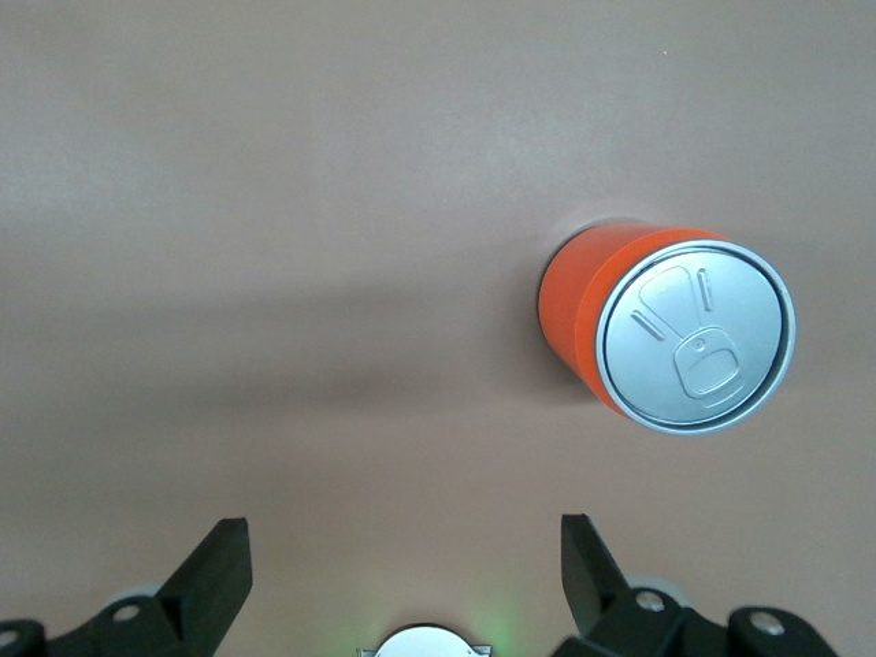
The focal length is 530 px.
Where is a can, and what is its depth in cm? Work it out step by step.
Position in the image: (674, 320)
Edge pixels: (619, 411), (712, 233)
Size in pixels = sqrt((712 - 619)^2 + (411 - 233)^2) = 201 px
Physical size ≈ 16.1 cm
Distance from the camera = focal length * physical size / size in pixels = 530 * 16.1 / 201 = 42.5 cm
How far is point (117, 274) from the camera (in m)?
0.618
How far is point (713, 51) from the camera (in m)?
0.565
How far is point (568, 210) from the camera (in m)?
0.604
